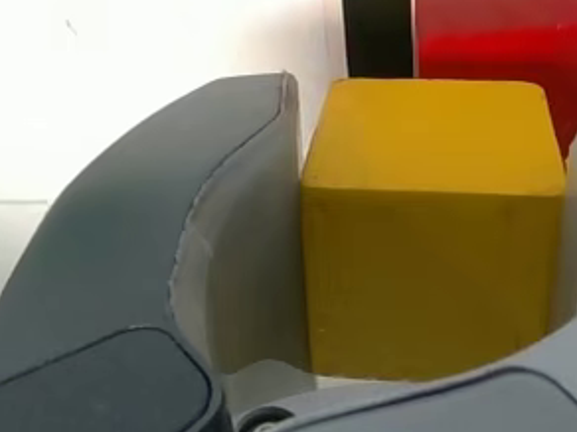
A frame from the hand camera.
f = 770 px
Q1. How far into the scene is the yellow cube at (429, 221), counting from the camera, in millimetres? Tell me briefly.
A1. Roughly 119 mm from the viewpoint.

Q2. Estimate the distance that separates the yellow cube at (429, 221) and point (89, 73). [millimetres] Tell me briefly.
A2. 138 mm or so.

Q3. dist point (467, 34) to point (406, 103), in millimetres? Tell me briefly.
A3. About 37 mm.

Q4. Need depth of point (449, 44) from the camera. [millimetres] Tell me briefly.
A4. Estimated at 164 mm.

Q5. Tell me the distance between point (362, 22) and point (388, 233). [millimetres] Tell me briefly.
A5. Somewhere around 99 mm.

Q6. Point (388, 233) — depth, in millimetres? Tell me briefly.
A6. Around 121 mm.

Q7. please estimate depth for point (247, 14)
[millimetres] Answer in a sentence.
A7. I'd say 206 mm.

